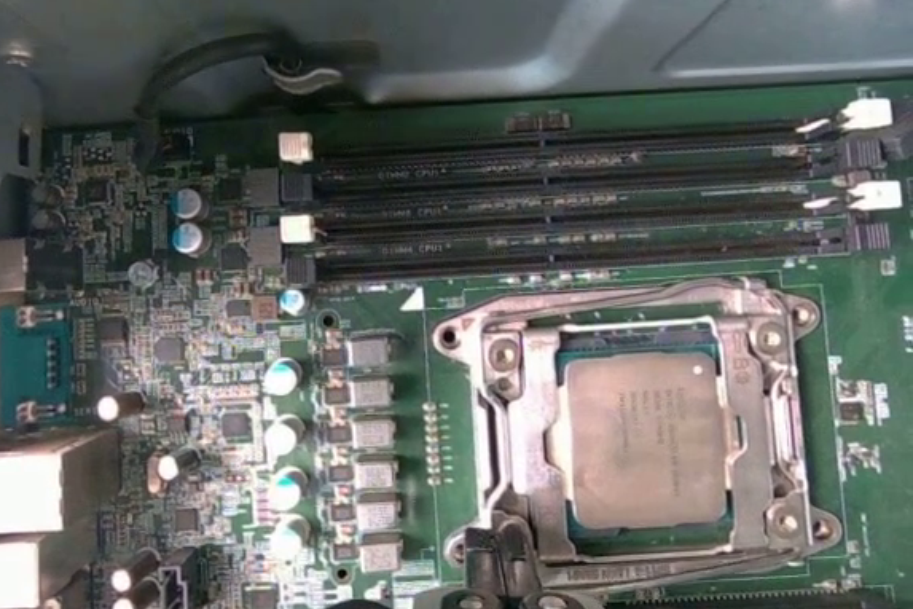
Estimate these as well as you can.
Along the viewing direction, how far away is the cpu, in centimetres? Just the number. -> 15.8
How far back from the lens is the green circuit board, in centimetres? Just the number. -> 16.8
How far should the jaws open to grab the cpu, in centimetres? Just the number. -> 4.5
Determine the distance from the cpu at pixel (642, 439) to the green circuit board at pixel (214, 388). [centimetres] Just the number. -> 11.2
